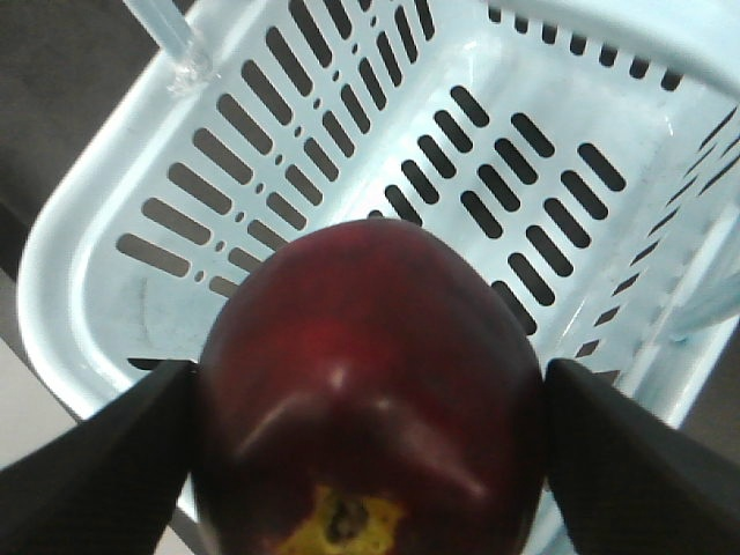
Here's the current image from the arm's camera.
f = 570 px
In this shot, the vertical image direction of the handle with respect to the dark red apple is up.
To line the basket @ (x=561, y=156) up with the gripper, the robot's other arm would have to move it in this image to the left.
To bring the handle to the horizontal middle of the image, push it to the left.
toward the handle, the camera-relative depth direction for the dark red apple: farther
Since the basket @ (x=561, y=156) won't move, the dark red apple must go to the right in the image to meet it.
the basket @ (x=561, y=156) is the destination; in depth from the camera, the dark red apple goes farther
For the basket @ (x=561, y=156) versus the dark red apple in the camera frame, the vertical direction is up.
